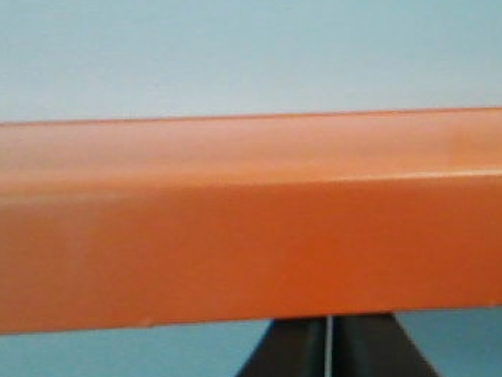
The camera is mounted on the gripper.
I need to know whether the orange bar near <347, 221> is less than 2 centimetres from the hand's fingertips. No.
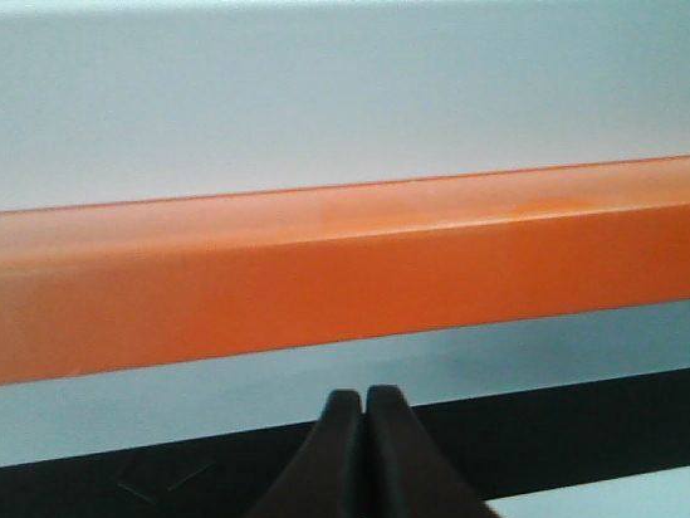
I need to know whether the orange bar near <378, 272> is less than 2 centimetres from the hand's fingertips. No.
